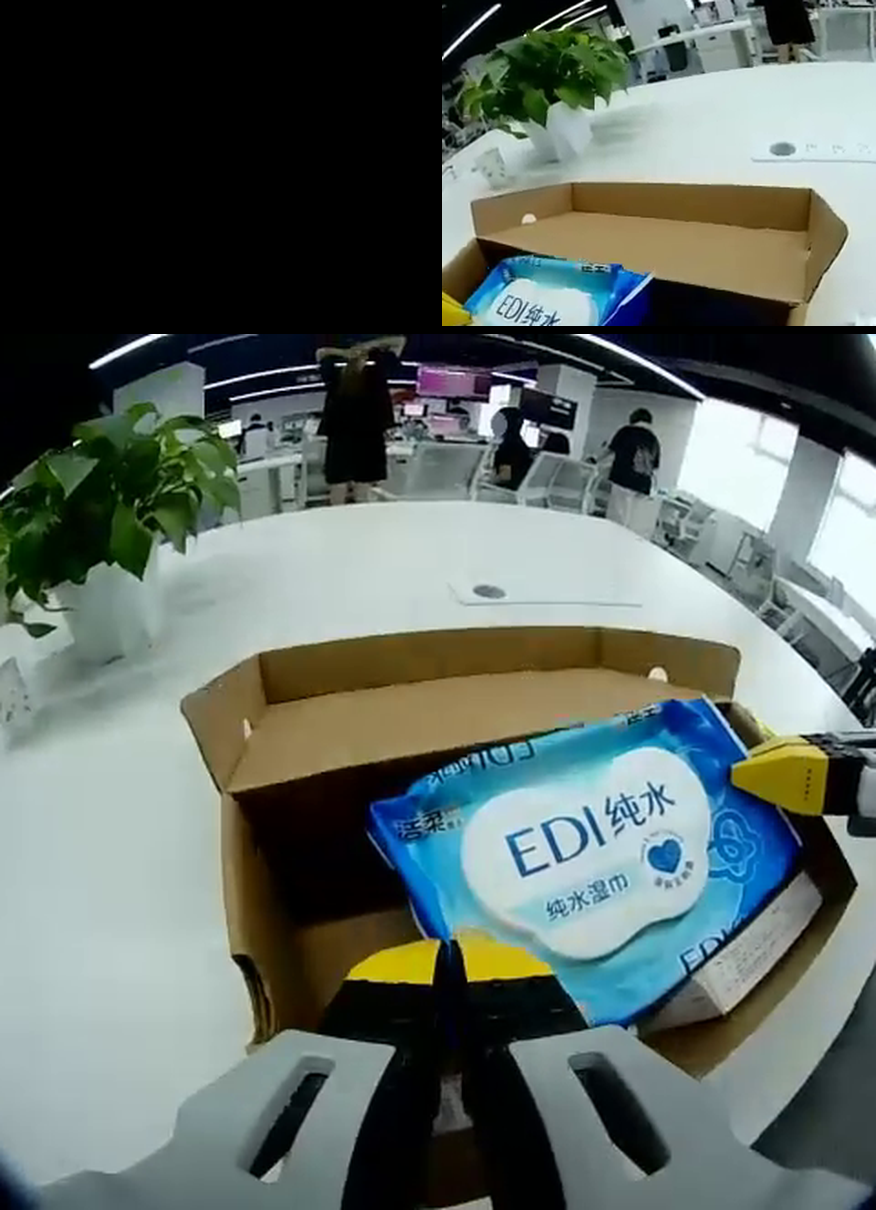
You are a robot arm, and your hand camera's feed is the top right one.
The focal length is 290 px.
Taking depth into account, what's the distance between pixel (721,28) and pixel (764,282)?

approximately 314.6 cm

For my depth test, please say which of pixel (721,28) and pixel (768,211) is the farther object.

pixel (721,28)

Tell me the distance from the camera to pixel (754,205).

approximately 26.8 cm

Give me the range from the camera to pixel (586,64).

approximately 53.1 cm

Please give distance of pixel (768,211) from pixel (755,50).

approximately 299.8 cm

Distance of pixel (586,64) relative to pixel (754,205)?

approximately 41.3 cm

whether pixel (764,282) is farther from the viewer than pixel (755,50)

no

30 cm — is pixel (495,289) closer than that to the camera?

yes

